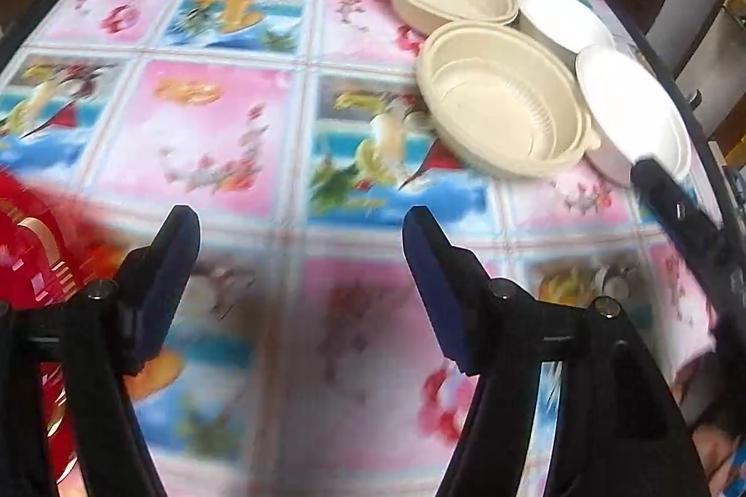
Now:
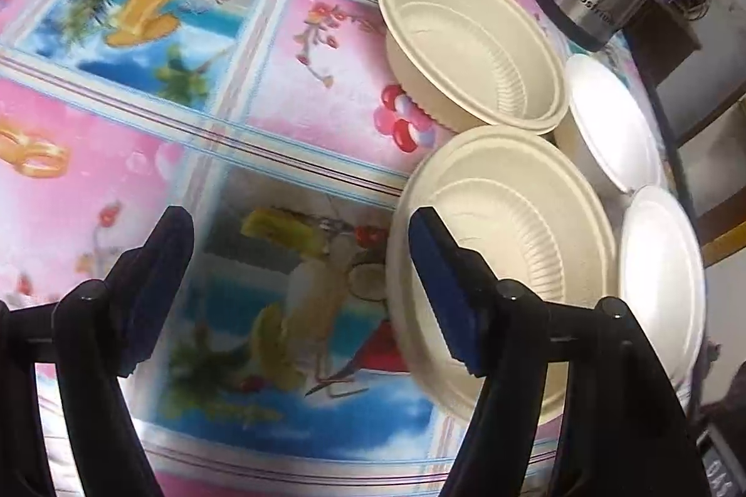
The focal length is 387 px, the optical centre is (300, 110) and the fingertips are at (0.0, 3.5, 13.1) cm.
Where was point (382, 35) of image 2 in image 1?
out of view
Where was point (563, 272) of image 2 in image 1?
[547, 108]
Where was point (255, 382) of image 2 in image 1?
[366, 183]
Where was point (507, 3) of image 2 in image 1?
out of view
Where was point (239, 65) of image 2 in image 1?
[308, 29]
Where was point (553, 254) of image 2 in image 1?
[537, 99]
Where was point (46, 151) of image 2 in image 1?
[203, 89]
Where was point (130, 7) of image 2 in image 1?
[227, 12]
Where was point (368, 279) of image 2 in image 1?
[417, 120]
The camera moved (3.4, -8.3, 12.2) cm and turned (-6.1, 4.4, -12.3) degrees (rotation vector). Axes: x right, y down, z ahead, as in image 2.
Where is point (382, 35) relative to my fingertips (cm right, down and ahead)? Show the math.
Same point in image 1: out of view, so can't triangulate
Depth by eye ~ 25.5 cm
Right of the camera ~ 5.6 cm
Down from the camera ~ -5.1 cm
From the fingertips = (right, down, depth) - fingertips = (5.6, -5.1, 25.5) - (0.0, 3.5, 13.1) = (5.6, -8.6, 12.4) cm
Between the fingers? no
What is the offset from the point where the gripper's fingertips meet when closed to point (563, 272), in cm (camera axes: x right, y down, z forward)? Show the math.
Same point in image 1: (547, 108)
Lens distortion: too large to triangulate
Depth by eye ~ 16.6 cm
Right of the camera ~ 14.7 cm
Down from the camera ~ 9.1 cm
From the fingertips = (right, down, depth) - fingertips = (14.7, 9.1, 16.6) - (0.0, 3.5, 13.1) = (14.7, 5.6, 3.5) cm
Between the fingers? no
